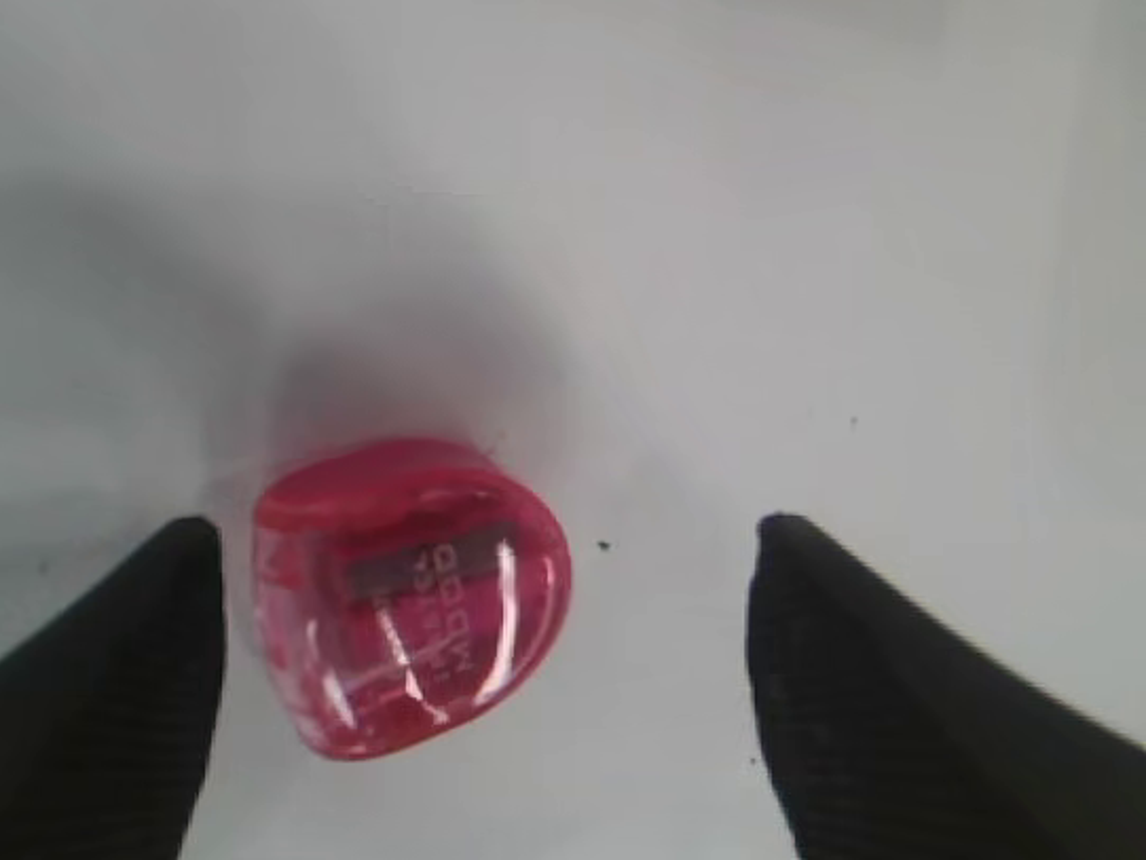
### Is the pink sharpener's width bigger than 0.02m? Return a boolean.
True

